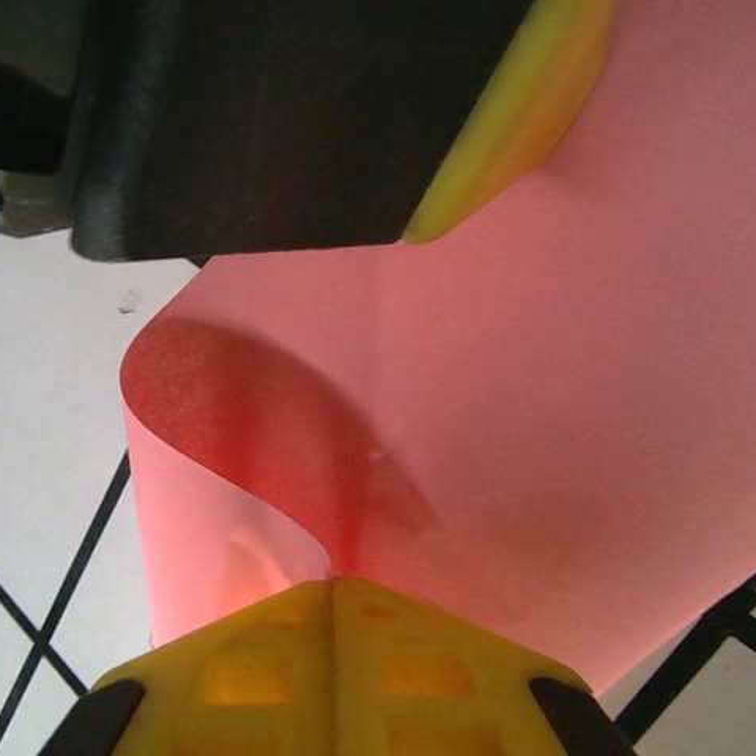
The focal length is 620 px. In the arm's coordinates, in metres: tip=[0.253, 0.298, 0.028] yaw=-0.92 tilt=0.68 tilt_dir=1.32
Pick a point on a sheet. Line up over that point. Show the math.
Sheet: at (602, 394)
Going straight down, the gripper lands at: (369, 589)
Offset right in the image ≈ 0.037 m
Offset up in the image ≈ 0.032 m
Image right, in the arm's axes = (cos(yaw), sin(yaw)) = (cos(-0.92), sin(-0.92)) = (0.606, -0.796)
Image up, in the arm's axes = (-sin(yaw), cos(yaw)) = (0.796, 0.606)
Move = offset right * image right + offset up * image up = 0.037 * (0.606, -0.796) + 0.032 * (0.796, 0.606) = (0.048, -0.010) m
Target = tip + move = (0.253, 0.298) + (0.048, -0.010) = (0.301, 0.288) m
Length of the move = sqrt(0.048^2 + (-0.010)^2) = 0.049 m
Already lined up (within 0.02 m)? 0.049 >= 0.02, so no
